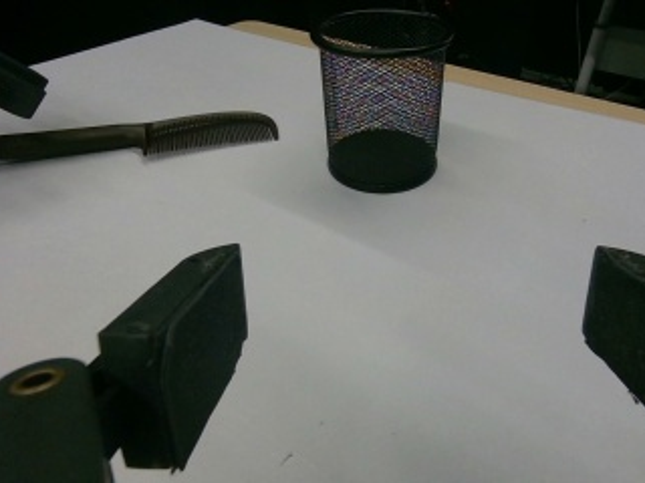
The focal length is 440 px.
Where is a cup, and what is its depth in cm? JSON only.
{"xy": [388, 75], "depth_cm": 25.2}
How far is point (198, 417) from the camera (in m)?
0.074
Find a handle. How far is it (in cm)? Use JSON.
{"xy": [45, 145], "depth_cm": 33.2}
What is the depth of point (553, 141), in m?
0.362
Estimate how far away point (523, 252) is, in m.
0.264
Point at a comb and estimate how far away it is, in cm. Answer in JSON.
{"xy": [212, 129], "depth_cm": 36.0}
